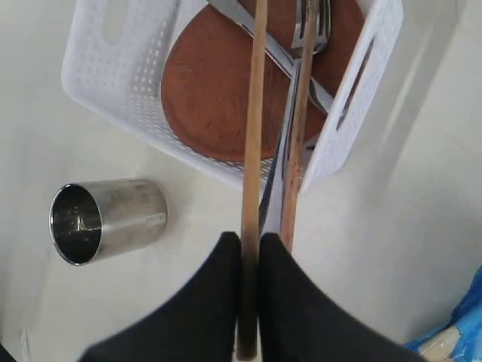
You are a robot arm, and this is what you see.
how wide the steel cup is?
2.4in
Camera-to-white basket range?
12.4in
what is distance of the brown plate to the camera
10.5in
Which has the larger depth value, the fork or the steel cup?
the steel cup
